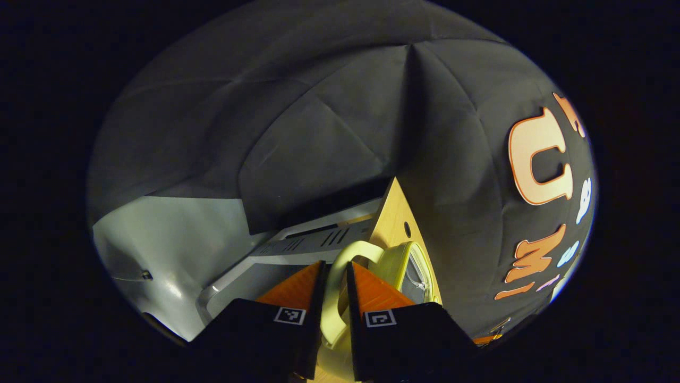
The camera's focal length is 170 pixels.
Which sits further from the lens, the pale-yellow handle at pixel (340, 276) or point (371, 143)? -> point (371, 143)
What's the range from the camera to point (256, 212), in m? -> approximately 0.760 metres
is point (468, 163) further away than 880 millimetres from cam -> no
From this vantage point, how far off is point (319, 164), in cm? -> approximately 58.0 centimetres
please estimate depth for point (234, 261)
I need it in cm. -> approximately 68.7 centimetres
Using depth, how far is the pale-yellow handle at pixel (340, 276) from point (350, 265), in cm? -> approximately 1.5 centimetres
